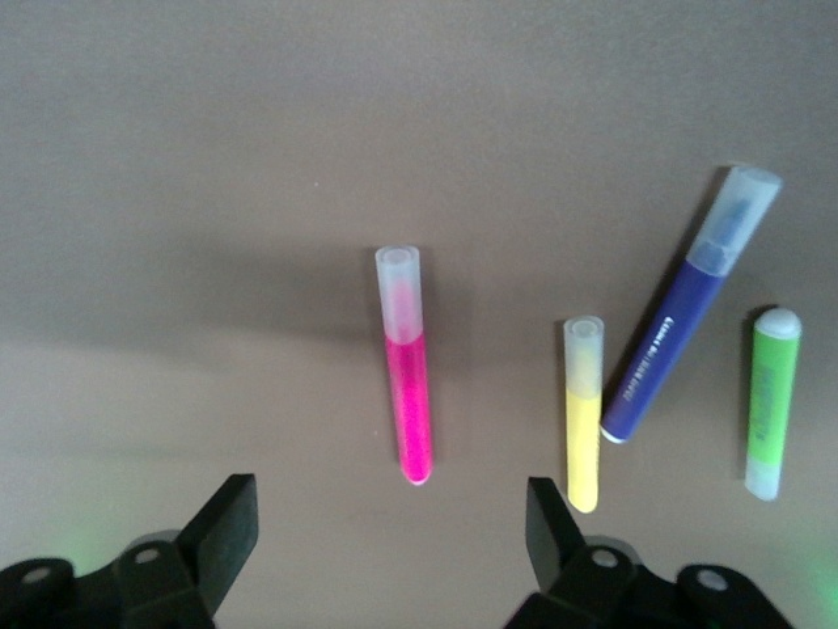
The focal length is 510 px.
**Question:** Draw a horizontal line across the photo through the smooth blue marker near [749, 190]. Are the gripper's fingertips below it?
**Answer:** Yes.

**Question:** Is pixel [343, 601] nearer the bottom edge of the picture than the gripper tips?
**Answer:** Yes.

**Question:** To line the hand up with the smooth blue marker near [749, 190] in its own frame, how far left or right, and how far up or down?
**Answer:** The sideways and vertical offset from the gripper's axis to the smooth blue marker near [749, 190] is 11.8 cm to the right and 10.4 cm up.

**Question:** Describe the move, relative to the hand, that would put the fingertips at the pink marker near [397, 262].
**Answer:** Reaching the pink marker near [397, 262] means the fingers travel 0.1 cm to the right, 8.1 cm up and 2.4 cm forward.

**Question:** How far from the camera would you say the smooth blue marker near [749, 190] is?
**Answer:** The depth of the smooth blue marker near [749, 190] is 16.5 cm.

